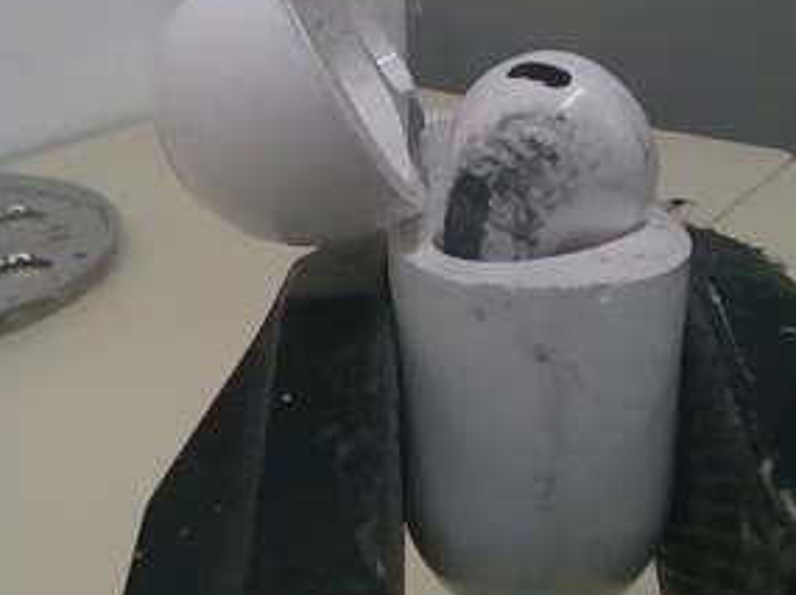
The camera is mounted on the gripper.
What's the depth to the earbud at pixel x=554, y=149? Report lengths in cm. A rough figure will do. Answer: 7cm.
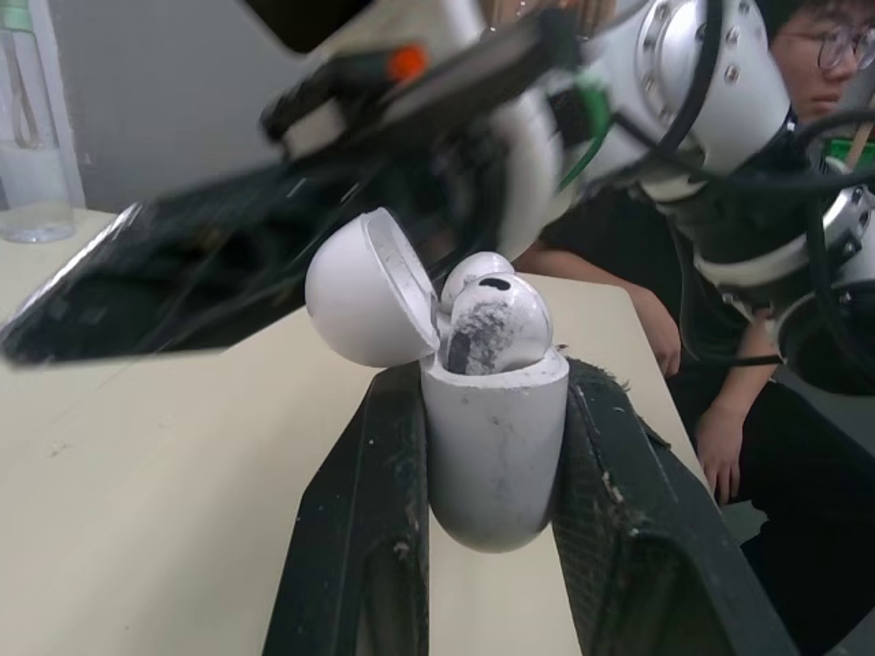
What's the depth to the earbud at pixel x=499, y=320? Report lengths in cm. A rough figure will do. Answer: 7cm.
